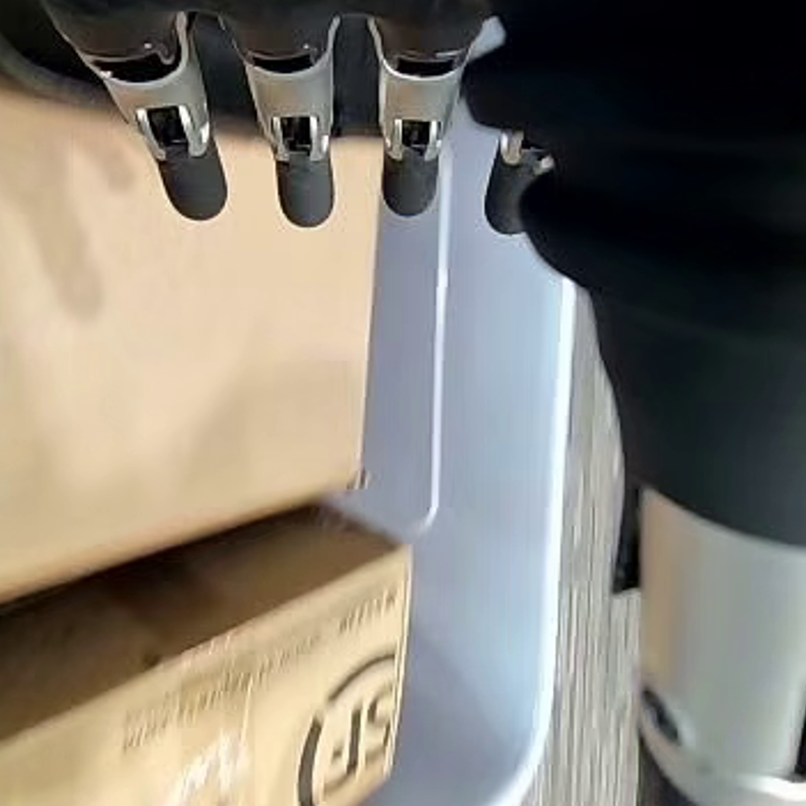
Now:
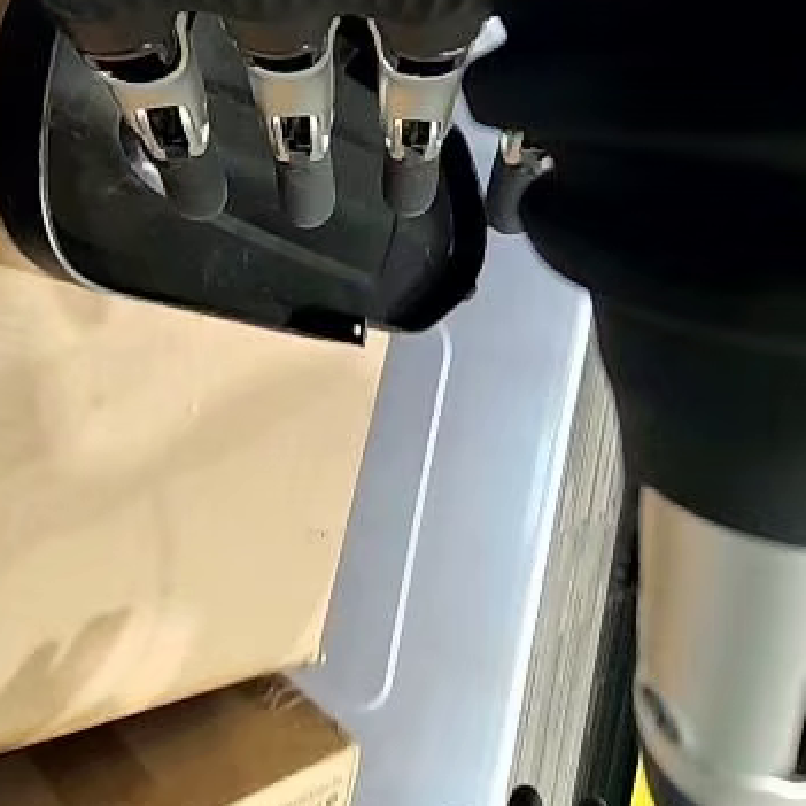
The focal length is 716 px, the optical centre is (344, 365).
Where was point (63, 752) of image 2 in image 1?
[132, 579]
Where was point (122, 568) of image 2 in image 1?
[148, 397]
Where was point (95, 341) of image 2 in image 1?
[68, 164]
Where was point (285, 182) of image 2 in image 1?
on the gripper
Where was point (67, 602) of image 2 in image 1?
[100, 431]
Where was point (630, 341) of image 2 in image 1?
on the gripper
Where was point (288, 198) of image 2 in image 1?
on the gripper
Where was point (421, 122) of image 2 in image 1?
on the gripper
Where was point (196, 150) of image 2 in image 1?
on the gripper
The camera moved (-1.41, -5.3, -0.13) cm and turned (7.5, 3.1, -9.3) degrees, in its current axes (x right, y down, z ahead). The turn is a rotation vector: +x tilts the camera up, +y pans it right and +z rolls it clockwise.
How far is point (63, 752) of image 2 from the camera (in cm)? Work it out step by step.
In image 1: (132, 579)
Lens distortion: small
Corrected for the turn = (132, 579) rotated by (-7.5, -3.1, 9.3) degrees = (36, 647)
Shift in y = 647 - 752 = -105 px
Pixels from centre = 647 - 365 = 282 px
Depth = (focal length · move down - pixels from centre · move ahead) / shift = (716 · (-5.3) - 282 · (-0.13)) / (-105) = (-3794.8 - (-36.66)) / (-105) = -3758.14 / (-105) = 35.8 cm
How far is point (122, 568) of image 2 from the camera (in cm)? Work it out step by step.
In image 1: (148, 397)
Lens distortion: small
Corrected for the turn = (148, 397) rotated by (-7.5, -3.1, 9.3) degrees = (93, 456)
Shift in y = 456 - 568 = -112 px
Pixels from centre = 456 - 365 = 91 px
Depth = (focal length · move down - pixels from centre · move ahead) / shift = (716 · (-5.3) - 91 · (-0.13)) / (-112) = (-3794.8 - (-11.83)) / (-112) = -3782.97 / (-112) = 33.8 cm
